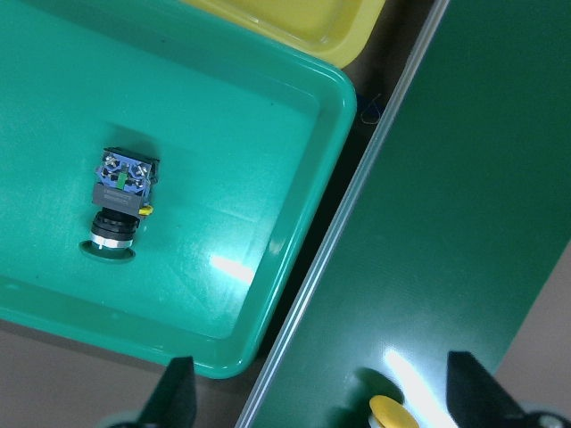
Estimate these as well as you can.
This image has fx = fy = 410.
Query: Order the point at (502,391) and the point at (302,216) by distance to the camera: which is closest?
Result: point at (502,391)
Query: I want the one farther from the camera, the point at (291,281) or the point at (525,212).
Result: point at (291,281)
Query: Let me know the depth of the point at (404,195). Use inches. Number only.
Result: 10
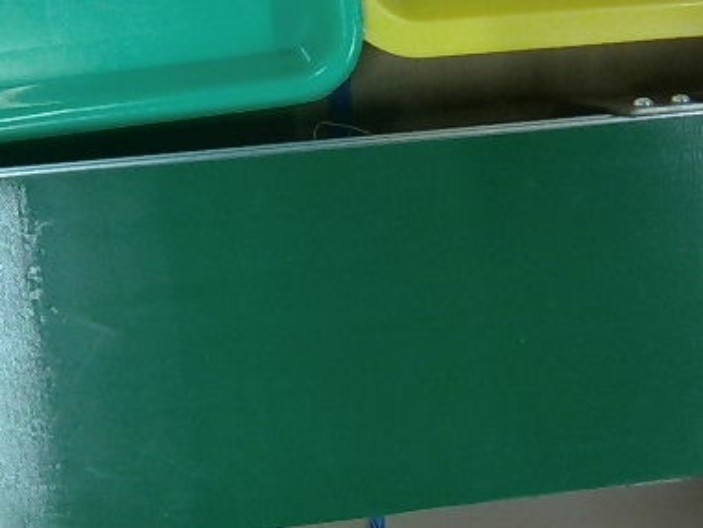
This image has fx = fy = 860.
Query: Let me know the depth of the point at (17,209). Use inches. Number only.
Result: 12
